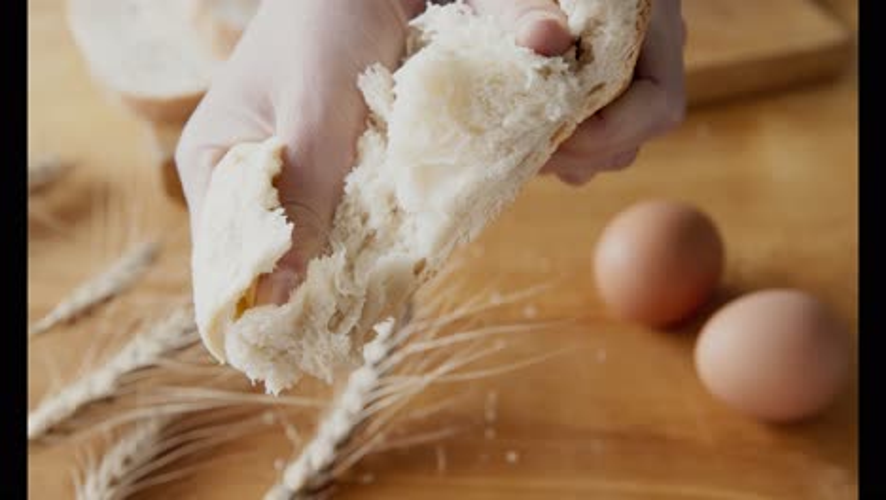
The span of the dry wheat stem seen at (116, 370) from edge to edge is 1 centimetre.
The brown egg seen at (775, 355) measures 5 centimetres across.
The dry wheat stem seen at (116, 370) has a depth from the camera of 62 centimetres.
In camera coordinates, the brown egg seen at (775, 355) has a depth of 58 centimetres.
